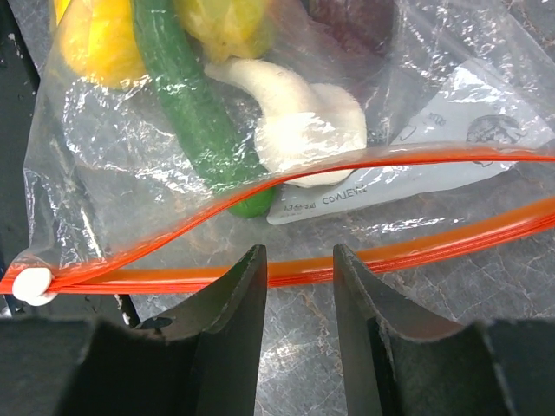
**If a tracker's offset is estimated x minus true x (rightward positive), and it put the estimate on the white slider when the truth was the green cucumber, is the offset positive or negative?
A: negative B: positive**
A

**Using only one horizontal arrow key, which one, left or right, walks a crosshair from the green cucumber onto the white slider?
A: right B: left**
B

